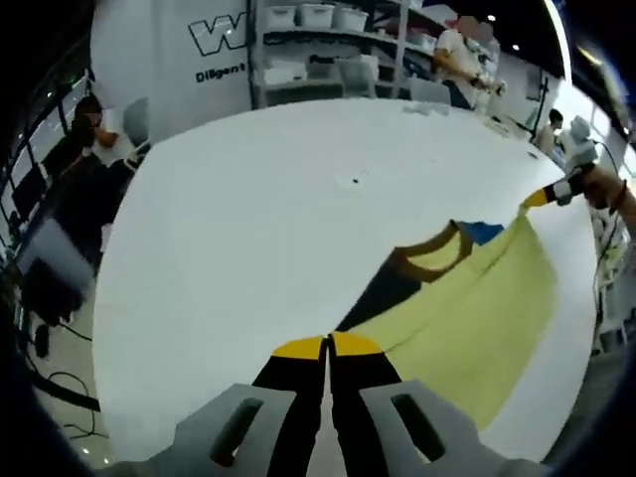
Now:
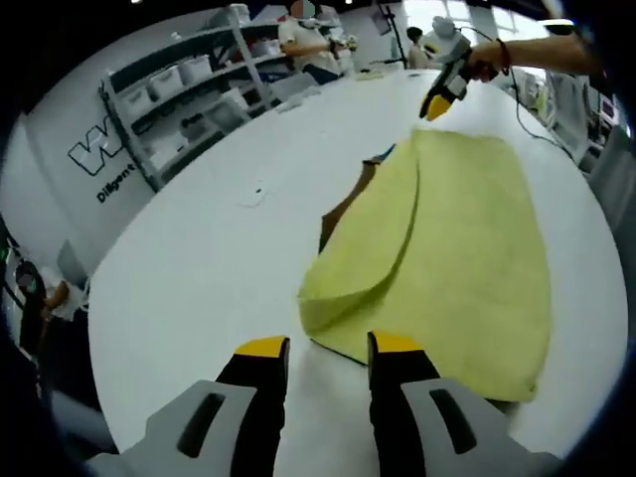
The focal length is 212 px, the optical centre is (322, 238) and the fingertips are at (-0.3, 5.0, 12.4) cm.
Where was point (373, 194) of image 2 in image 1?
[442, 259]
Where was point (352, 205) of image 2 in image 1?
[423, 256]
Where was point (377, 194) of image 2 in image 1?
[445, 260]
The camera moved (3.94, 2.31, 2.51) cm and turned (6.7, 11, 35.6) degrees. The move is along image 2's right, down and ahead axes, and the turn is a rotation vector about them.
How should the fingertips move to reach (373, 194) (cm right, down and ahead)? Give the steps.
Same point in image 1: (442, 259)
Lens distortion: too large to triangulate
Depth by eye ≈ 21.8 cm
Right of the camera ≈ 5.4 cm
Down from the camera ≈ -4.7 cm
Offset = (right, down, depth) − fingertips = (5.4, -4.7, 21.8) − (-0.3, 5.0, 12.4) = (5.7, -9.7, 9.4) cm
If I closed now, would that point be between the fingertips? no
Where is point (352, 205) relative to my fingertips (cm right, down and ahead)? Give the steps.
Same point in image 1: (423, 256)
Lens distortion: too large to triangulate
Depth by eye ≈ 21.7 cm
Right of the camera = (x − centre x) × depth / focal length = (352 − 322) × 21.7 / 212 = 3.1 cm
Down from the camera = (y − centre y) × depth / focal length = (205 − 238) × 21.7 / 212 = -3.4 cm
Offset = (right, down, depth) − fingertips = (3.1, -3.4, 21.7) − (-0.3, 5.0, 12.4) = (3.4, -8.4, 9.3) cm
If I closed now, would that point be between the fingertips? no
